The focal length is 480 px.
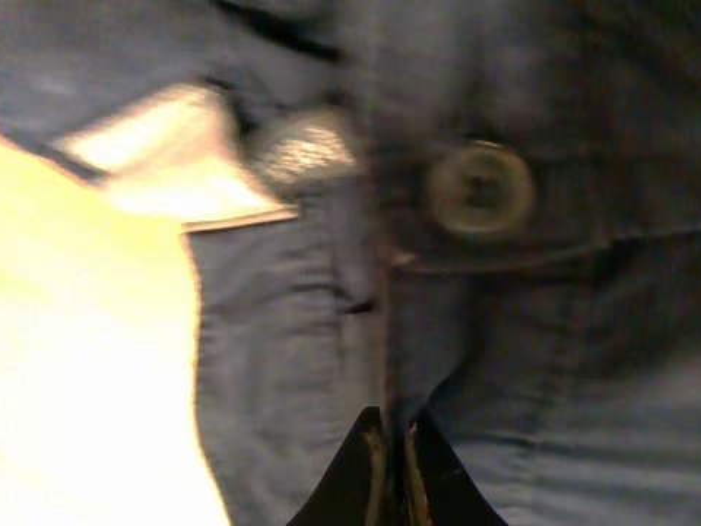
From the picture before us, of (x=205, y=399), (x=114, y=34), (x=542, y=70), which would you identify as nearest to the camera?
(x=542, y=70)

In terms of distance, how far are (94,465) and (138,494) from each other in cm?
1.6

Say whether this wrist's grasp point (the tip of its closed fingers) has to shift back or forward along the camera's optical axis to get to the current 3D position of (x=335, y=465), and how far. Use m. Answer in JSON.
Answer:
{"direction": "back", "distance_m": 0.026}

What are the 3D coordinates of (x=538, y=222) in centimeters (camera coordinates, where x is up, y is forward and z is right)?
(0.9, 10.3, 4.2)

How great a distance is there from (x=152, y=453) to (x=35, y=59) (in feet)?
0.361

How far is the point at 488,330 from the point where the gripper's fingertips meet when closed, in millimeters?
37

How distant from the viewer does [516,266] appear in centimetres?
10.7

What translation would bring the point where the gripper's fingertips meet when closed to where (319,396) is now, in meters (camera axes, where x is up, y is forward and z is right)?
(-0.001, 0.031, -0.016)

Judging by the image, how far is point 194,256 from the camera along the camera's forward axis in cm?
12.4

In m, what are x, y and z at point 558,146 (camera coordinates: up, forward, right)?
(0.025, 0.097, 0.044)

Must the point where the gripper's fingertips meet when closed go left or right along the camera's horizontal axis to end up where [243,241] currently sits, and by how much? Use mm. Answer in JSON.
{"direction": "left", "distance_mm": 34}

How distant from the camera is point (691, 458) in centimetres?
11.1

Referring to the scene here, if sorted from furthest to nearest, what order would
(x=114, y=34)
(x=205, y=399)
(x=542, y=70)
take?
1. (x=205, y=399)
2. (x=114, y=34)
3. (x=542, y=70)

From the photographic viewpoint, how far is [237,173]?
0.114 m

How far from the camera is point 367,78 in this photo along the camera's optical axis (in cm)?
10.4

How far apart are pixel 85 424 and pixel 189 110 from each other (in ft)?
0.328

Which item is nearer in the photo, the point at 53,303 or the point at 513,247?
the point at 513,247

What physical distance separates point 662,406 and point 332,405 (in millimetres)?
83

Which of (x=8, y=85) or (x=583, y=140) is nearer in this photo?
(x=583, y=140)

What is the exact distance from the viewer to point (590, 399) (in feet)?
0.369

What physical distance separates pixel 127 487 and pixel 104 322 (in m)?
0.057

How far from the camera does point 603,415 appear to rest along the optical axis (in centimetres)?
11.3

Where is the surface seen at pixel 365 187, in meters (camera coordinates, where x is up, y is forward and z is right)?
(0.018, 0.111, 0.004)

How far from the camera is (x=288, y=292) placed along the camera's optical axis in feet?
0.401

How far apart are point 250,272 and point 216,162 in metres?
0.028

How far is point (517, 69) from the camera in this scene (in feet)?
0.309

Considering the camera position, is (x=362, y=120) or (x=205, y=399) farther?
(x=205, y=399)
